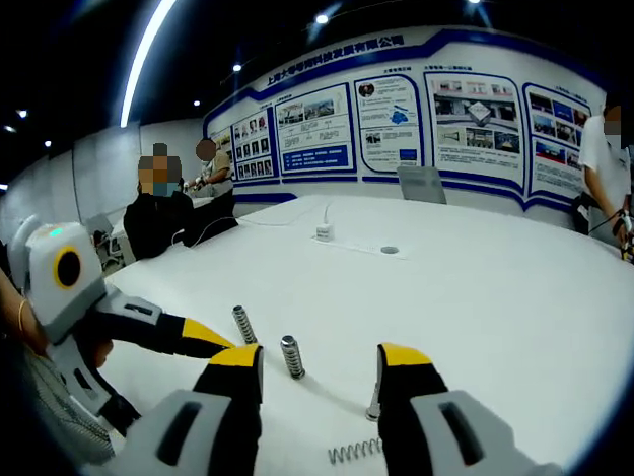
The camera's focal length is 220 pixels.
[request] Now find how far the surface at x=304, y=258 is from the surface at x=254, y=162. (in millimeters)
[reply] 3251 millimeters
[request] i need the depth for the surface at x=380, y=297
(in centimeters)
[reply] 30.6 centimeters
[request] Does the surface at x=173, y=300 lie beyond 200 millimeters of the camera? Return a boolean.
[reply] True
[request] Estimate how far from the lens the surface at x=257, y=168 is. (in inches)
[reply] 129.0 inches
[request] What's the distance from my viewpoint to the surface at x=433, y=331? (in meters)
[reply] 0.223 meters
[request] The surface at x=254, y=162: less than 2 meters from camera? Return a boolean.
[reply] False
